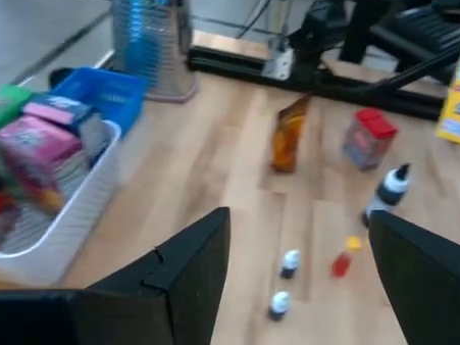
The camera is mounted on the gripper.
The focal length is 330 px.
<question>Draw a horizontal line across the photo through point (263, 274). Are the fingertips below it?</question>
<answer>No.</answer>
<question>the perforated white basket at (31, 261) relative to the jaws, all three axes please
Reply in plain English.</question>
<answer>Reaching the perforated white basket at (31, 261) means the fingers travel 22.4 cm left, 12.5 cm down and 14.6 cm forward.</answer>
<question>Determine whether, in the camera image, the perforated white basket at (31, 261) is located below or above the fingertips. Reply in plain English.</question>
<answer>The perforated white basket at (31, 261) appears below the fingertips in the camera image.</answer>
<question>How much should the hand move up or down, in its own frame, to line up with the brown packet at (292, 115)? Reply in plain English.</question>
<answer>For the arm to point straight at the brown packet at (292, 115), its up/down shift in the end effector's frame is 4.0 cm down.</answer>
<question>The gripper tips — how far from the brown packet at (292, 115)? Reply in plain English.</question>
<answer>Measured at the fingertips, my distance to the brown packet at (292, 115) is 36.9 cm.</answer>
